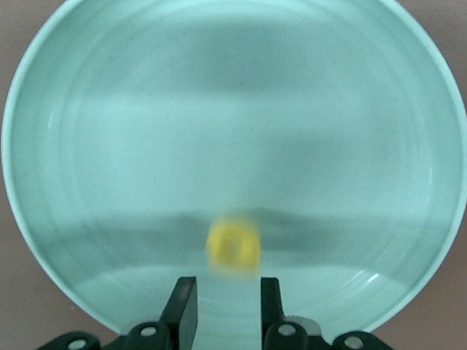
| the yellow letter at 231,244 width | 28 mm |
